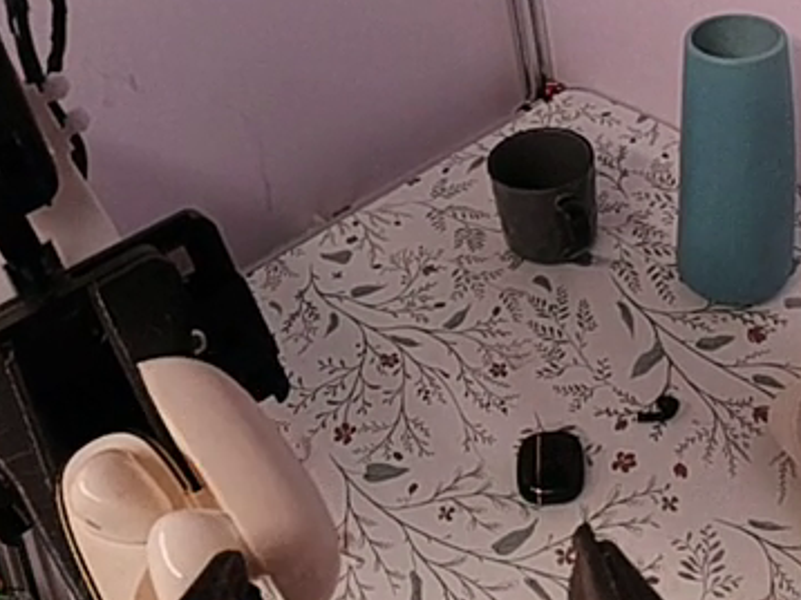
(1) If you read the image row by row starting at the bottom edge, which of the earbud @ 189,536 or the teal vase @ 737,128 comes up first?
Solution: The earbud.
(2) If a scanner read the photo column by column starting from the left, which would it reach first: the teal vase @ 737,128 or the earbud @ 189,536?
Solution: The earbud.
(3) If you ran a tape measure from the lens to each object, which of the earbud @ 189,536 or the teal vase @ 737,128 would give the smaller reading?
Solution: The earbud.
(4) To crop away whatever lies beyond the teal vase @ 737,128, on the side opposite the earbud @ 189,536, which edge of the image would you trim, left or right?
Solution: Right.
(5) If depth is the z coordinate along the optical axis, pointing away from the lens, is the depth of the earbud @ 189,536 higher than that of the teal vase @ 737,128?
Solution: No.
